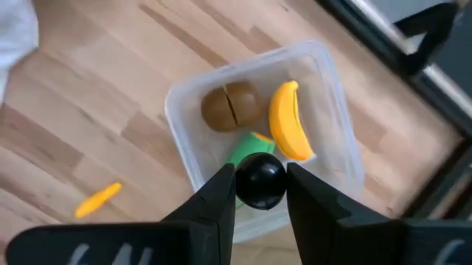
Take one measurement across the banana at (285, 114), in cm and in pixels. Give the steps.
True size ≈ 8.8 cm
Endpoints: (279, 86), (295, 159)
Size in the image = √((295 − 279)² + (159 − 86)²) = 75 px
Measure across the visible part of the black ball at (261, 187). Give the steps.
True size ≈ 2.4 cm
Endpoints: (261, 152), (261, 209)
Size in the image = 209 − 152 = 57 px
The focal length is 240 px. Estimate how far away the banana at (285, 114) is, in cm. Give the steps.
Distance = focal length × true size / size in the image = 240 × 8.8 / 75 = 28.2 cm
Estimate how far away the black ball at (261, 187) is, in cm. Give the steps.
Distance = focal length × true size / size in the image = 240 × 2.4 / 57 = 10.1 cm
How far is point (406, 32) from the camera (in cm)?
30.7
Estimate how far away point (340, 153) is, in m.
0.323
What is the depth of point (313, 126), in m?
0.311
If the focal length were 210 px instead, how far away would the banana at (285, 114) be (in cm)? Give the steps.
Distance = focal length × true size / size in the image = 210 × 8.8 / 75 = 24.6 cm
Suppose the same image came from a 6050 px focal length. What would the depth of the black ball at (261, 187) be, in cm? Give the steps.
Distance = focal length × true size / size in the image = 6050 × 2.4 / 57 = 254.7 cm
